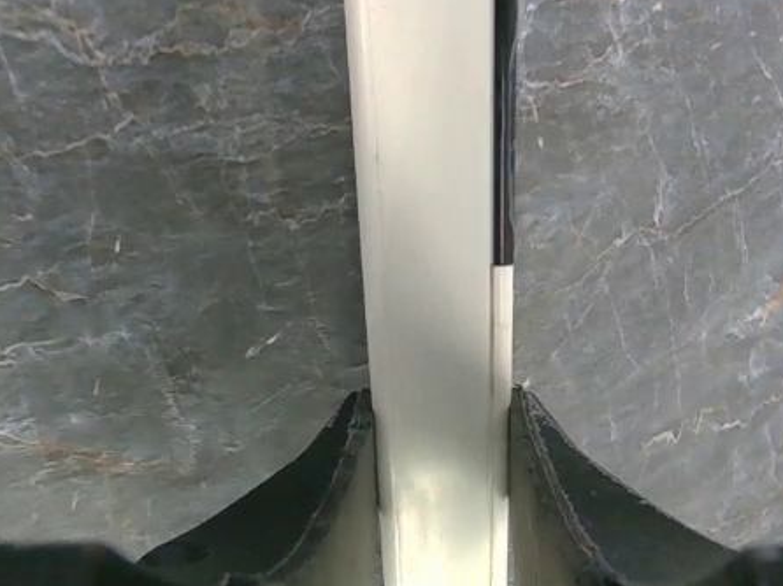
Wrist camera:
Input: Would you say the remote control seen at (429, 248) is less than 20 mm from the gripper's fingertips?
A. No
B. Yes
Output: A
